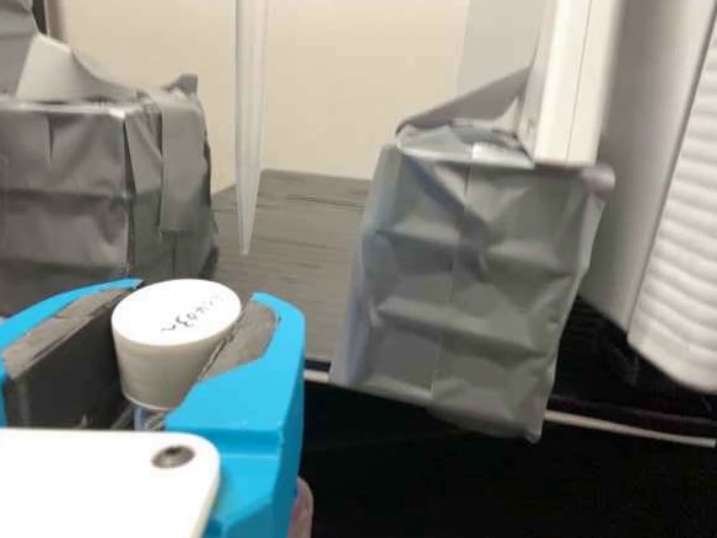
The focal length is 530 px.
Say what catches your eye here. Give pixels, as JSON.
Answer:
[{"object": "cap", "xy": [178, 316]}]

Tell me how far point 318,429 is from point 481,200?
0.160 m

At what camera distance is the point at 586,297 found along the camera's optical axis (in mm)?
260

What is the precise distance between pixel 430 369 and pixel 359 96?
629 mm

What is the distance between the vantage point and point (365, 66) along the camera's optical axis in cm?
77.1

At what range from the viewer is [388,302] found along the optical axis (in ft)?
0.739

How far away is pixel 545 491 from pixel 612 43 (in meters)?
0.220

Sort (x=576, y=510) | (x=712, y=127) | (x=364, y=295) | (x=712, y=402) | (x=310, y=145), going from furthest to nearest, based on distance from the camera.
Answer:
(x=310, y=145)
(x=576, y=510)
(x=712, y=402)
(x=364, y=295)
(x=712, y=127)

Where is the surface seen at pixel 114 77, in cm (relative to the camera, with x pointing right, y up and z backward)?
(-13.9, 10.9, -30.4)

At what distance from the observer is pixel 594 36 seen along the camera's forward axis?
0.596 ft

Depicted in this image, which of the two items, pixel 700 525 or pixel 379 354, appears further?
pixel 700 525

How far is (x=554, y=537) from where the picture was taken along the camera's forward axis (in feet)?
0.959

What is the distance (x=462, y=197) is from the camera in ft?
0.669

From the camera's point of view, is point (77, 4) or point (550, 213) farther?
point (77, 4)

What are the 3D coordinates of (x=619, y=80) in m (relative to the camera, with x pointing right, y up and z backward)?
(0.116, 0.084, -0.244)

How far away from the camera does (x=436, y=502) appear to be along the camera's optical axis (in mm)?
297

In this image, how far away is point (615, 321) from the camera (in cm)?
23.5

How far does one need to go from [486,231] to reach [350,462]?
16.0 cm
